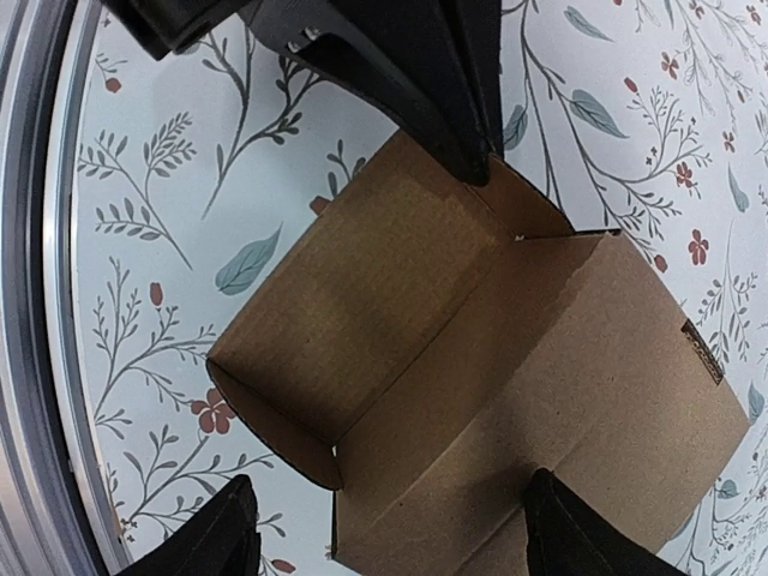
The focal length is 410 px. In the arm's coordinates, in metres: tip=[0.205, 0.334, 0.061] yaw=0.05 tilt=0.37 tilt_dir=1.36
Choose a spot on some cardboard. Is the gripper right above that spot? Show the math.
Cardboard: pixel (425, 357)
Spot straight below the gripper: (391, 496)
Error right in the image ~ 0.016 m
Error up in the image ~ 0.025 m
Image right, in the arm's axes = (cos(yaw), sin(yaw)) = (cos(0.05), sin(0.05)) = (0.999, 0.050)
Image up, in the arm's axes = (-sin(yaw), cos(yaw)) = (-0.050, 0.999)
Move = error right * image right + error up * image up = 0.016 * (0.999, 0.050) + 0.025 * (-0.050, 0.999) = (0.015, 0.026) m
Target = tip + move = (0.205, 0.334) + (0.015, 0.026) = (0.220, 0.360) m
Length of the move = sqrt(0.015**2 + 0.026**2) = 0.030 m
Lined up (within 0.02 m)? 0.030 >= 0.02, so no
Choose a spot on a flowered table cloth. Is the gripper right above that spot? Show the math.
Flowered table cloth: pixel (217, 147)
Spot straight below the gripper: (391, 496)
Error right in the image ~ -0.054 m
Error up in the image ~ 0.101 m
Image right, in the arm's axes = (cos(yaw), sin(yaw)) = (cos(0.05), sin(0.05)) = (0.999, 0.050)
Image up, in the arm's axes = (-sin(yaw), cos(yaw)) = (-0.050, 0.999)
Move = error right * image right + error up * image up = -0.054 * (0.999, 0.050) + 0.101 * (-0.050, 0.999) = (-0.059, 0.098) m
Target = tip + move = (0.205, 0.334) + (-0.059, 0.098) = (0.146, 0.432) m
Length of the move = sqrt((-0.059)**2 + 0.098**2) = 0.114 m
Lined up (within 0.02 m)? 0.114 >= 0.02, so no
